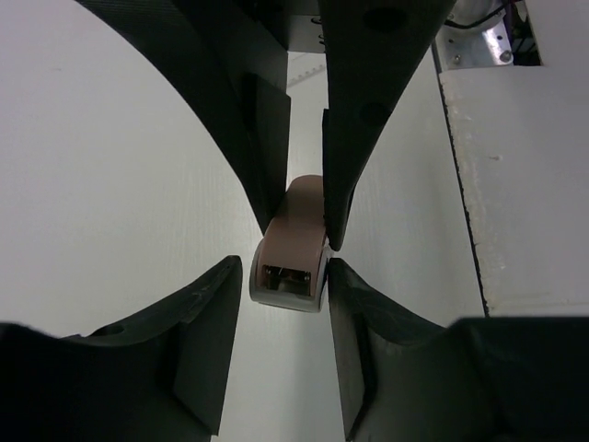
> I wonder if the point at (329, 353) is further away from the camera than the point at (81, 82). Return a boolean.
False
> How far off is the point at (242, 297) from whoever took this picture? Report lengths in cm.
36.8
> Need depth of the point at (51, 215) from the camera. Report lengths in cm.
40.1
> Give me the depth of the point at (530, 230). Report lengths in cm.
37.7
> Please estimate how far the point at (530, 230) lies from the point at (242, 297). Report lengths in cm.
31.1
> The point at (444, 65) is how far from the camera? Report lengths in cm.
43.8
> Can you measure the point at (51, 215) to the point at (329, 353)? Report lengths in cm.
34.0
